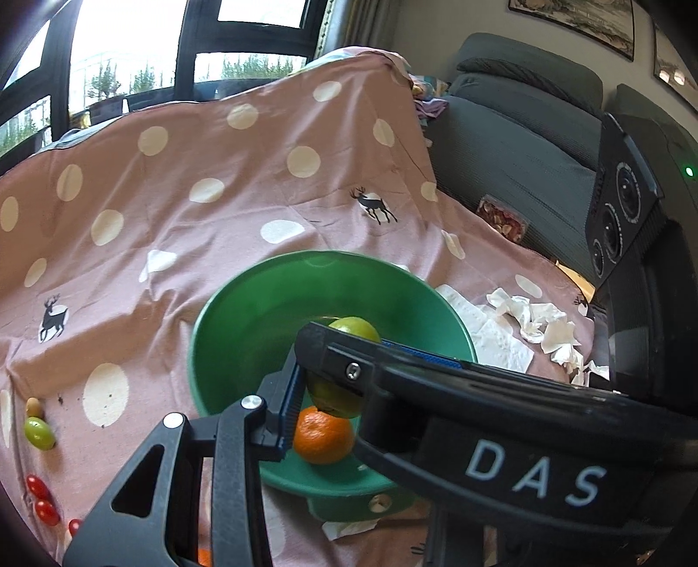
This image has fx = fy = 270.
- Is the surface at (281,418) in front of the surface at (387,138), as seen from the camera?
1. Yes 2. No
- 1.
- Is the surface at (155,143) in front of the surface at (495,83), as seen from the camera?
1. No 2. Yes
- 2.
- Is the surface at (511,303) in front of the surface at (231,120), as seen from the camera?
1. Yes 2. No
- 1.
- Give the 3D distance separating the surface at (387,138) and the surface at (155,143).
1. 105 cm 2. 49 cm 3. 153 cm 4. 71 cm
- 2.
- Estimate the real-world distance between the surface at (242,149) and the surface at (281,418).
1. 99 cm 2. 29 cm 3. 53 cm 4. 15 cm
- 3.
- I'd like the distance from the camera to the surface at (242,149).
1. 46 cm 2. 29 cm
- 1.
